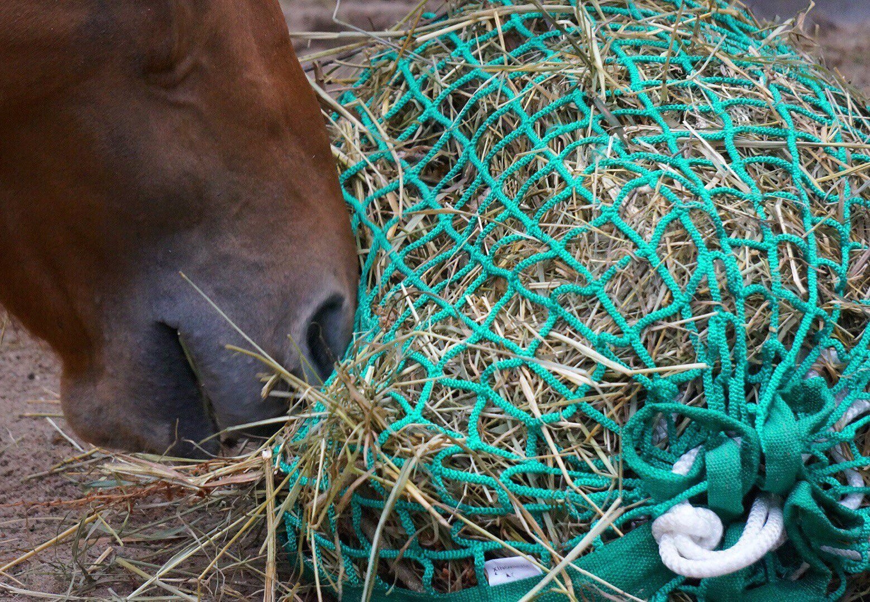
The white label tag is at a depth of 88 cm.
